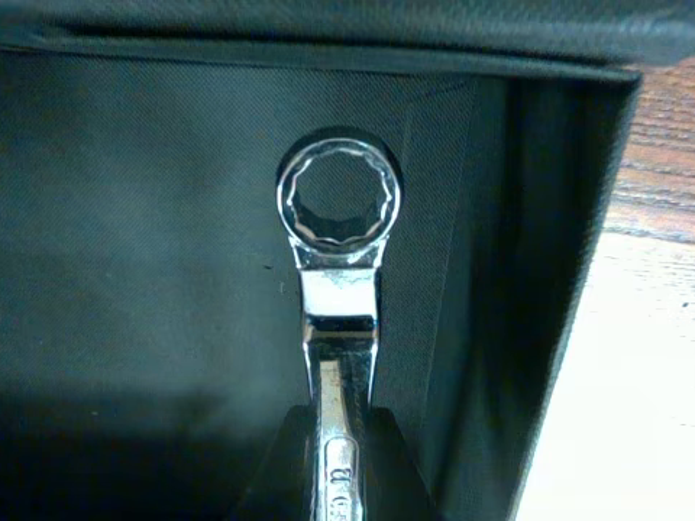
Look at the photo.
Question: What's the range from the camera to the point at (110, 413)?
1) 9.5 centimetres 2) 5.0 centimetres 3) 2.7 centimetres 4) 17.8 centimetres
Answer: 4

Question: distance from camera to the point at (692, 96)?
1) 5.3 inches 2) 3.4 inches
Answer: 1

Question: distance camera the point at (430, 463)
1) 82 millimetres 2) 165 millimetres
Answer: 2

